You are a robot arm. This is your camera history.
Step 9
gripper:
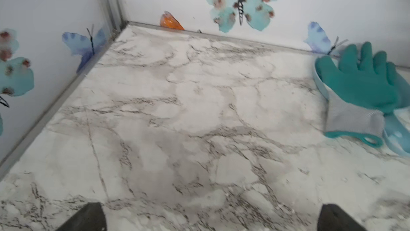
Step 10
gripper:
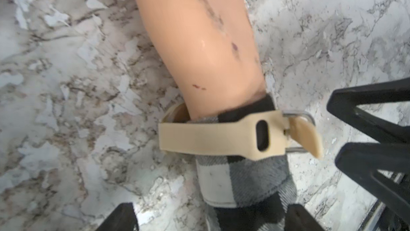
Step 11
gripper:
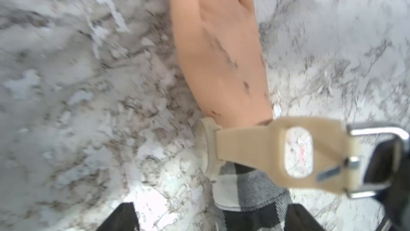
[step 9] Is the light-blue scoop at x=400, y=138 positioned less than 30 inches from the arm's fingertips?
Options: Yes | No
Yes
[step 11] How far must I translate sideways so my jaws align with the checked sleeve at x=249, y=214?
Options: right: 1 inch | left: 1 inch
right: 1 inch
